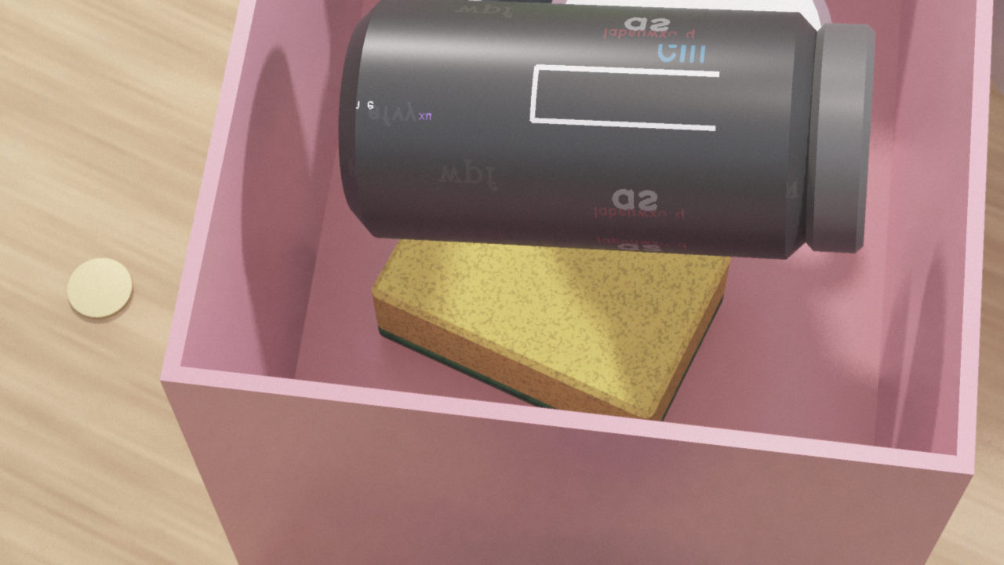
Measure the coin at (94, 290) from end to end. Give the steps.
Physical size ≈ 2.2 cm
Endpoints: (70, 303), (129, 273)
Size in the image = √((129 − 70)² + (303 − 273)²) = 66 px
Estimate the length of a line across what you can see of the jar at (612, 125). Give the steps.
Physical size ≈ 13.7 cm
Endpoints: (338, 112), (869, 139)
Size in the image = √((869 − 338)² + (139 − 112)²) = 532 px
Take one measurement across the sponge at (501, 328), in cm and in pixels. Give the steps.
Physical size ≈ 10.6 cm
Endpoints: (377, 322), (703, 339)
Size in the image = √((703 − 377)² + (339 − 322)²) = 326 px
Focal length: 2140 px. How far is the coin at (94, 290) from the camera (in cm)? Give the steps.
Distance = focal length × physical size ÷ size in the image = 2140 × 2.2 ÷ 66 = 71.3 cm
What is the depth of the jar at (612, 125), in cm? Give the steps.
Distance = focal length × physical size ÷ size in the image = 2140 × 13.7 ÷ 532 = 55.1 cm
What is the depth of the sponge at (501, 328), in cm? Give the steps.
Distance = focal length × physical size ÷ size in the image = 2140 × 10.6 ÷ 326 = 69.6 cm
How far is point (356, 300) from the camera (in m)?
0.72
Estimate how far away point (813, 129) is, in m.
0.54
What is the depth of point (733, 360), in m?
0.71
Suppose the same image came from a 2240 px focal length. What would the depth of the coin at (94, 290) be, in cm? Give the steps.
Distance = focal length × physical size ÷ size in the image = 2240 × 2.2 ÷ 66 = 74.7 cm
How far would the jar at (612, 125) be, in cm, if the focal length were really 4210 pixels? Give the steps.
Distance = focal length × physical size ÷ size in the image = 4210 × 13.7 ÷ 532 = 108.4 cm
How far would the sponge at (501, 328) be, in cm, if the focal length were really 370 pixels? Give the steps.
Distance = focal length × physical size ÷ size in the image = 370 × 10.6 ÷ 326 = 12.0 cm
